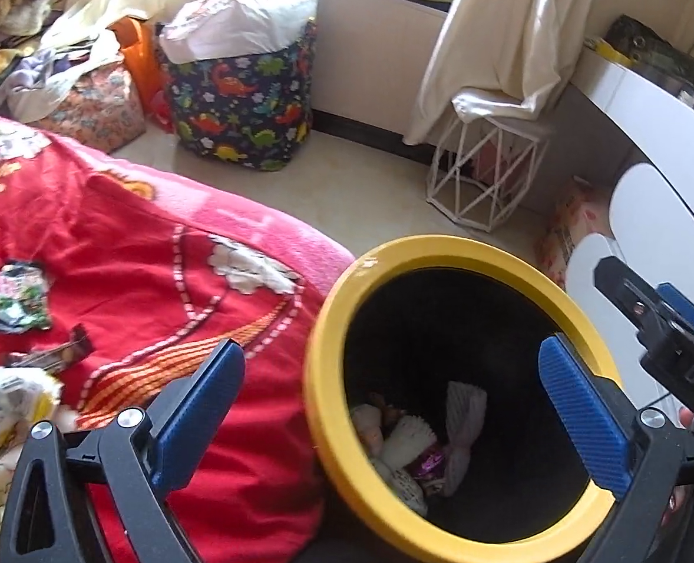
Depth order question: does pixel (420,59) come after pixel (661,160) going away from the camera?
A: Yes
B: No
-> A
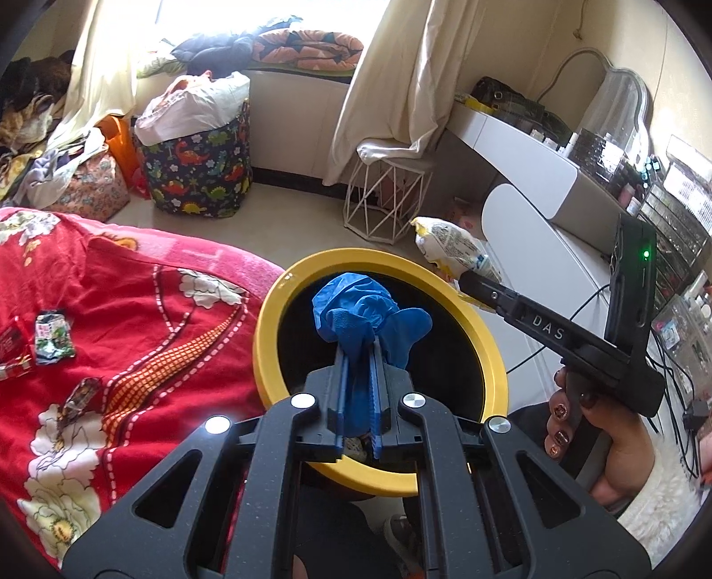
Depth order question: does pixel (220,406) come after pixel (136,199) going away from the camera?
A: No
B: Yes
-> A
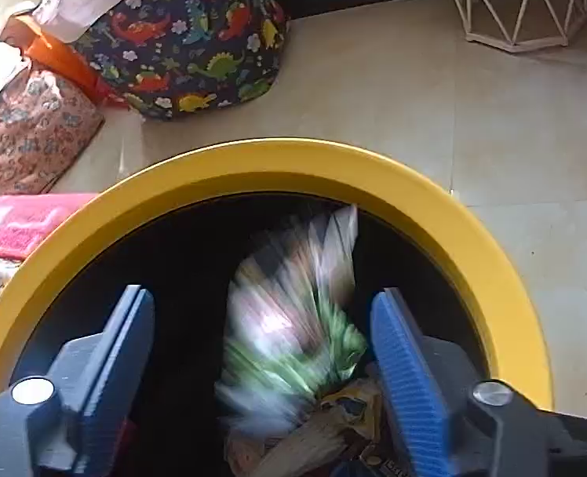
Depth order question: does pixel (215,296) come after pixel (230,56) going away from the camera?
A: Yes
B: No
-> B
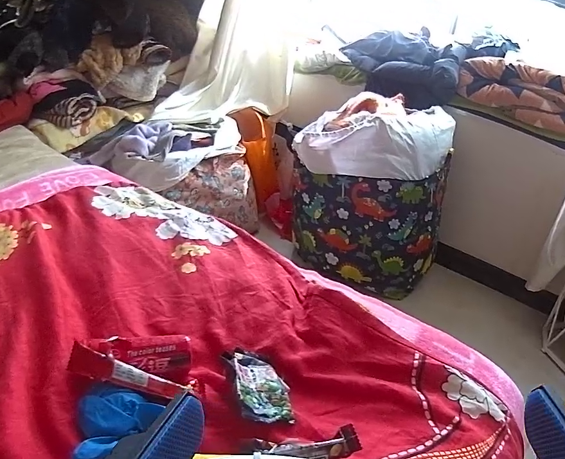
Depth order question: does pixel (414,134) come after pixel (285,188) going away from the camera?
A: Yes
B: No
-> B
